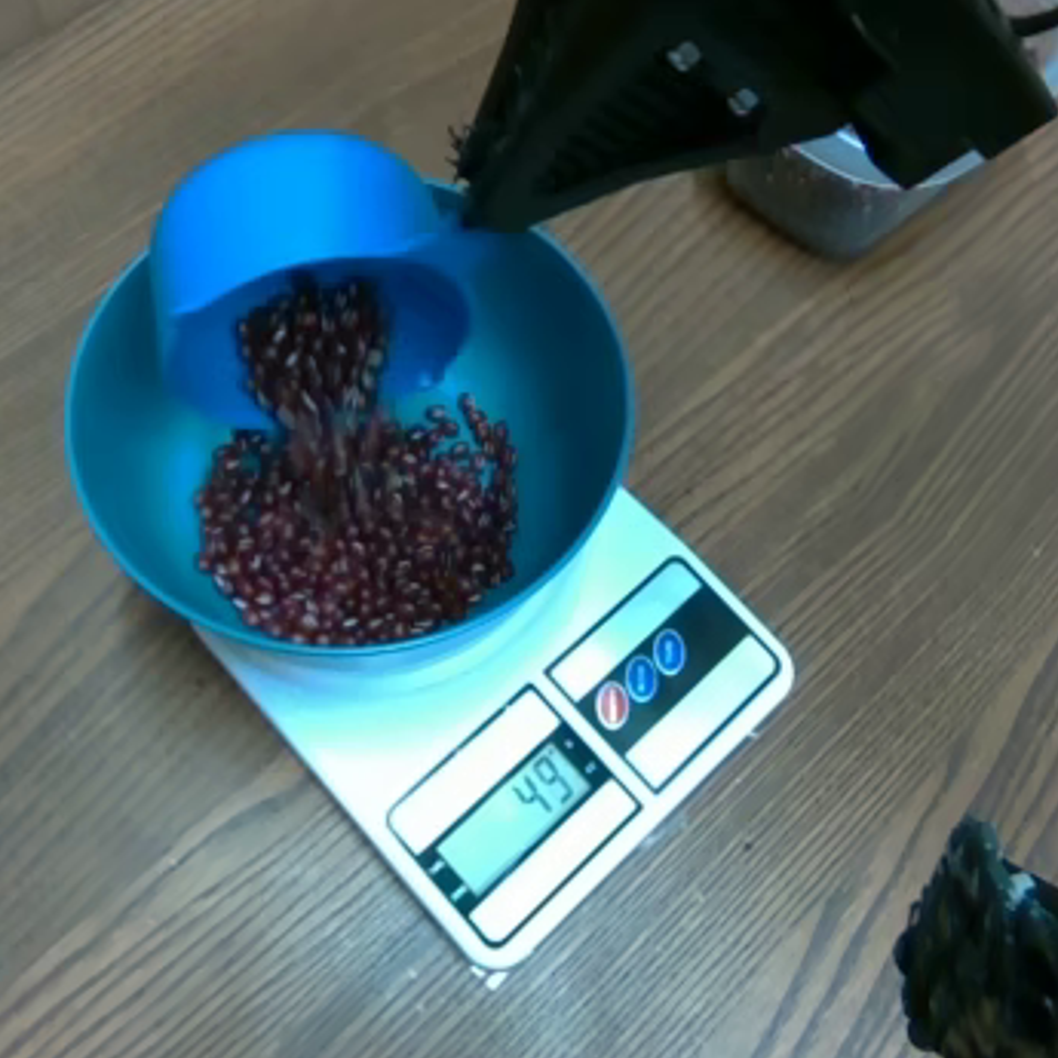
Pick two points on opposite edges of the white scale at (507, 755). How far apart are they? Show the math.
Actual size ≈ 15.1 cm
Opposite edges: (348, 811), (677, 539)
Size in pixels = √((677 − 348)² + (811 − 539)²) = 427 px
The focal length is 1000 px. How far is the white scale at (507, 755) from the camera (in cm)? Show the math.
Depth = focal length × actual size ÷ size in pixels = 1000 × 15.1 ÷ 427 = 35.4 cm
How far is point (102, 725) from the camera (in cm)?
35.3
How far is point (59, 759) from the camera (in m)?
0.348
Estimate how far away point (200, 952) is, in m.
0.321
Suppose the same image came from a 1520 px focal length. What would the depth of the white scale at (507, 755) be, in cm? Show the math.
Depth = focal length × actual size ÷ size in pixels = 1520 × 15.1 ÷ 427 = 53.8 cm
